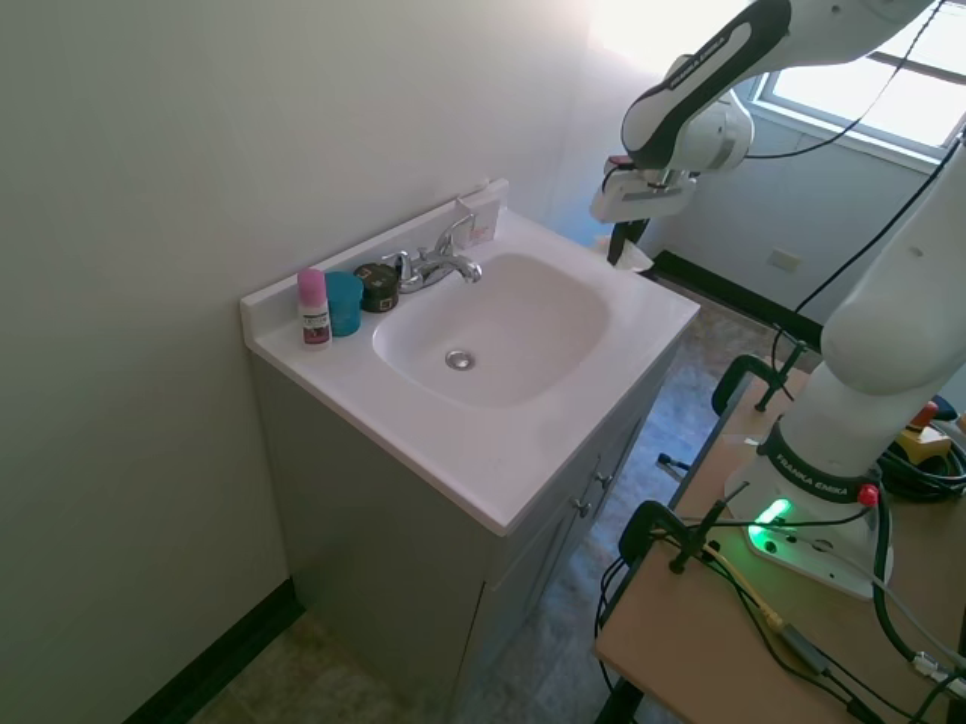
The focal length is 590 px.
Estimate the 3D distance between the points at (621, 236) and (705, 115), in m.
0.267
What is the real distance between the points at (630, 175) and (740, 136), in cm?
17.3
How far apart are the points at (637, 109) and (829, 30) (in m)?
0.228
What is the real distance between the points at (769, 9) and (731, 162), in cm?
21.8
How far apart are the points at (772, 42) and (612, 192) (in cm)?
31.3
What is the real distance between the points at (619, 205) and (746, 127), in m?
0.210
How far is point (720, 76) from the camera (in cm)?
66.3
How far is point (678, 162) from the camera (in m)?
0.786
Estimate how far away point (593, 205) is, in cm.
93.5
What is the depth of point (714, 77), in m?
0.669
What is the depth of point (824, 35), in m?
0.598
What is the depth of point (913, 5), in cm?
55.5
